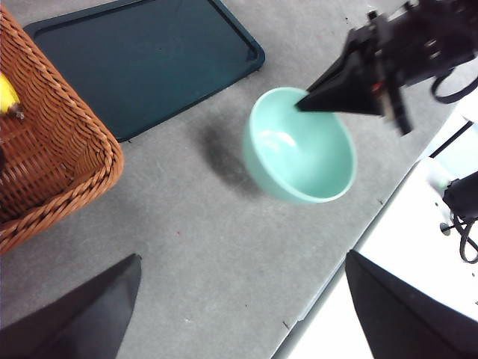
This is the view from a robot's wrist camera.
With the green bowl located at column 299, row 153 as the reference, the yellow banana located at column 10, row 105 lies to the left in the picture.
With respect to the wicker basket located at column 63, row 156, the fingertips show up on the right side of the frame.
